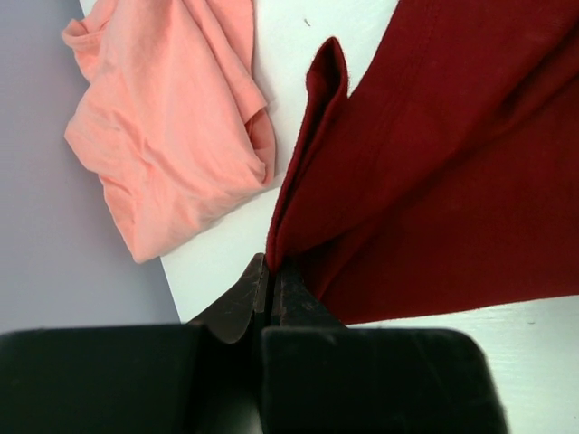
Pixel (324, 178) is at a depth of 157 millimeters.
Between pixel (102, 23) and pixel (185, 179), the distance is 224 millimeters.
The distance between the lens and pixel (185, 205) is 309 millimeters.
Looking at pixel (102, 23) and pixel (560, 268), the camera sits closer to pixel (560, 268).
